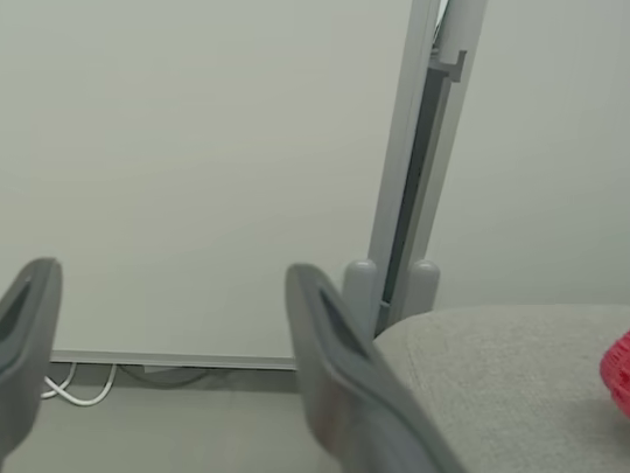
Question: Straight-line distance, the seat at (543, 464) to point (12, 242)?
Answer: approx. 62.9 centimeters

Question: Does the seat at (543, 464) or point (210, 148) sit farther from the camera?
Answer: point (210, 148)

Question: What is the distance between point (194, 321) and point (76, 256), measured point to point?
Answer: approx. 18.8 centimeters

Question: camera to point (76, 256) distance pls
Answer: approx. 70.6 centimeters

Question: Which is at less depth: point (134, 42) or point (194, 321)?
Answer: point (134, 42)

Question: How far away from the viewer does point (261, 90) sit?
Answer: approx. 66.3 centimeters

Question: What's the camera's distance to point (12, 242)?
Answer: approx. 68.2 centimeters

